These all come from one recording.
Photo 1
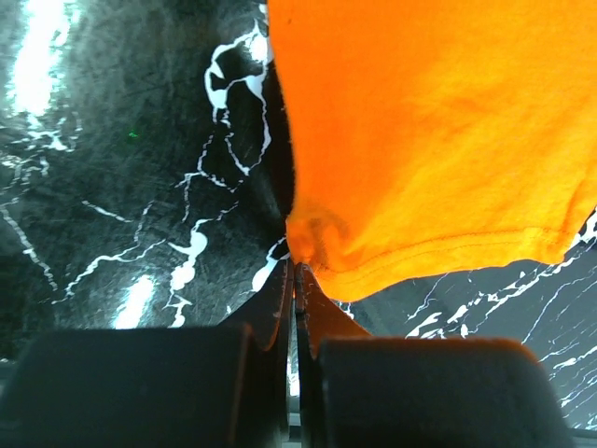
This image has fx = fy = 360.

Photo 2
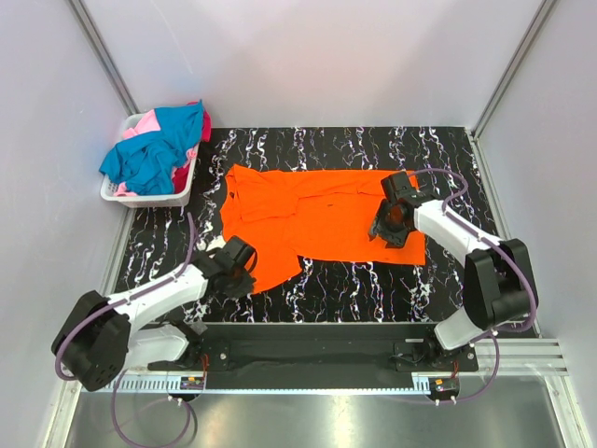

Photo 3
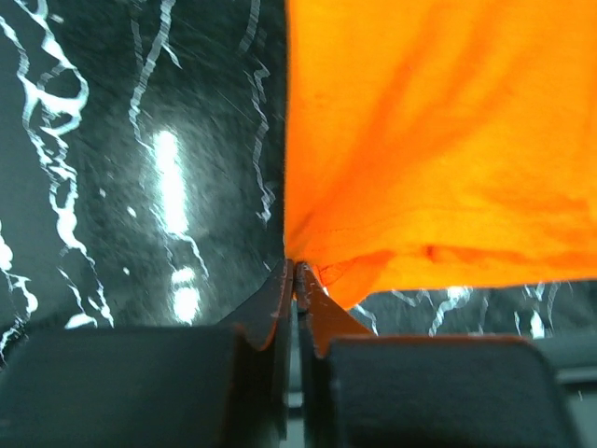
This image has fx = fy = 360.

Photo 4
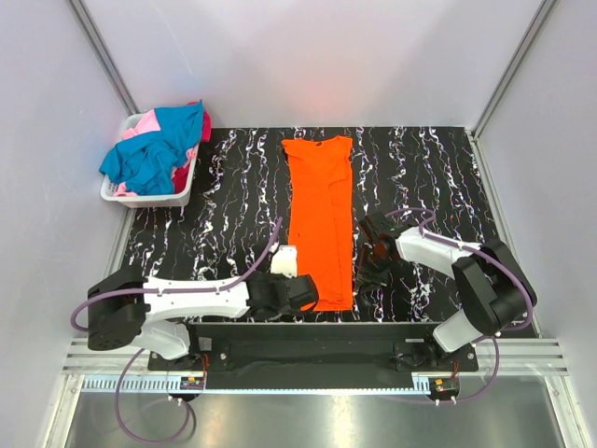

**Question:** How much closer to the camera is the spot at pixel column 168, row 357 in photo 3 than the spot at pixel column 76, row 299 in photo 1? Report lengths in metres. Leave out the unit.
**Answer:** 0.104

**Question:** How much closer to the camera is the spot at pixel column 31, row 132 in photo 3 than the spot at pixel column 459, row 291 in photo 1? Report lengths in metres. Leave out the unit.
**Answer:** 0.043

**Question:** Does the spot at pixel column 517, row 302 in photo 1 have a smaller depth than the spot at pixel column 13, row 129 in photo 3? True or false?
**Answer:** false

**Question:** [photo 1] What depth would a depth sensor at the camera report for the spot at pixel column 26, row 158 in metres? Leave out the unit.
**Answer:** 0.106

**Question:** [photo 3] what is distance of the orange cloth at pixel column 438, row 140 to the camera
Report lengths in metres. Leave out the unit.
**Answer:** 0.151

